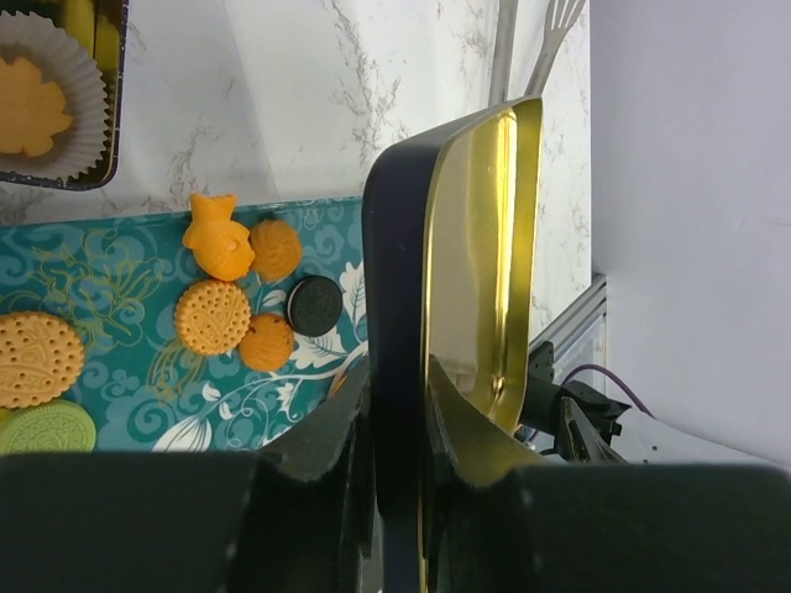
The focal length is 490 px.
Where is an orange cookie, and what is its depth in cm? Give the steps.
Pixel: (31, 104)
Opposite edges: (37, 67), (37, 156)
Apparent size = 156 − 67 = 89 px
Physical size ≈ 3.9 cm
Depth = focal length × physical size ÷ apparent size = 490 × 3.9 ÷ 89 = 21.5 cm
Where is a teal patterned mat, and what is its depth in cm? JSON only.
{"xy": [113, 264], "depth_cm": 26.4}
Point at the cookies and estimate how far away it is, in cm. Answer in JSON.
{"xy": [224, 315], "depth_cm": 30.6}
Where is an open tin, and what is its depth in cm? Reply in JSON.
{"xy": [76, 183], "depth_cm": 20.7}
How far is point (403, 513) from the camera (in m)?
0.112
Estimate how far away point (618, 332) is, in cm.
85.0
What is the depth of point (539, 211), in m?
0.613
